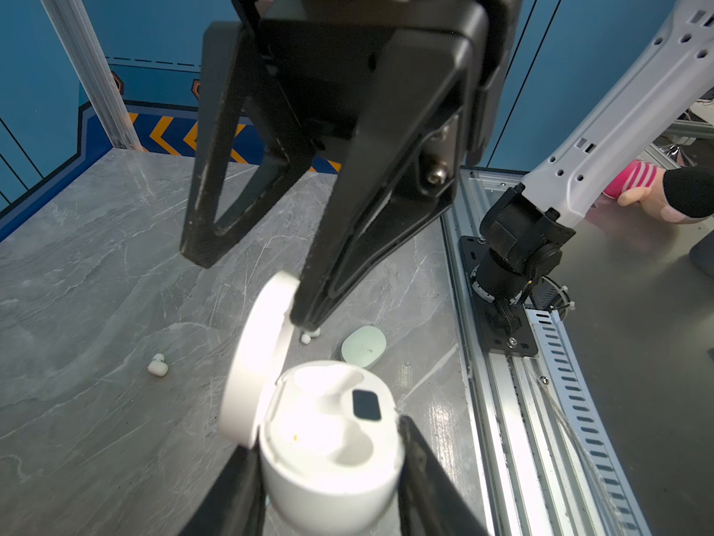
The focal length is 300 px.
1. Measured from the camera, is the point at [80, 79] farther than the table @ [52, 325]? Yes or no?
yes
